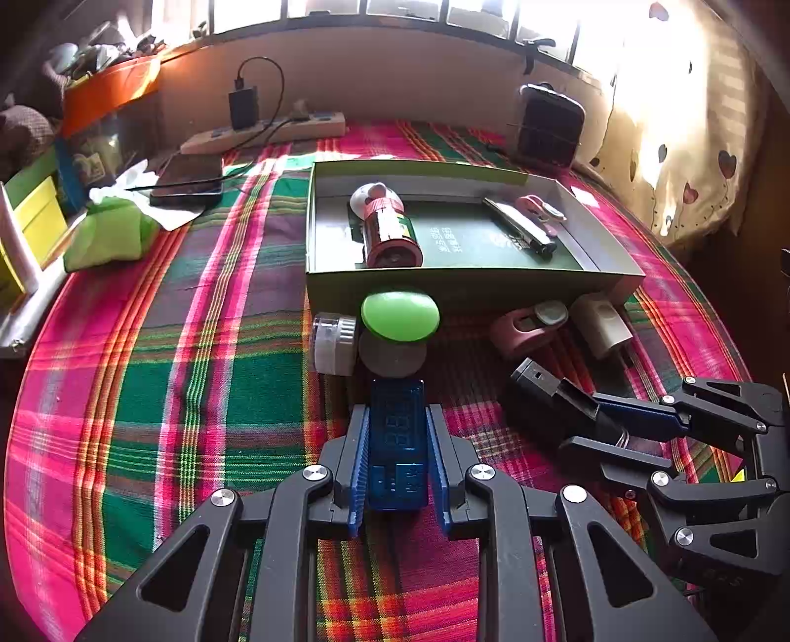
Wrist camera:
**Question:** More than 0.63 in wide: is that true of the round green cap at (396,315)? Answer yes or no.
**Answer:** yes

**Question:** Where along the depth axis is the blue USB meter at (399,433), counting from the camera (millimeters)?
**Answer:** 117 mm

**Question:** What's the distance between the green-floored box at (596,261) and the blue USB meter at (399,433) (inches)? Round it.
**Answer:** 9 in

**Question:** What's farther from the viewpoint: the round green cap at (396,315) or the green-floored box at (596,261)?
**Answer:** the green-floored box

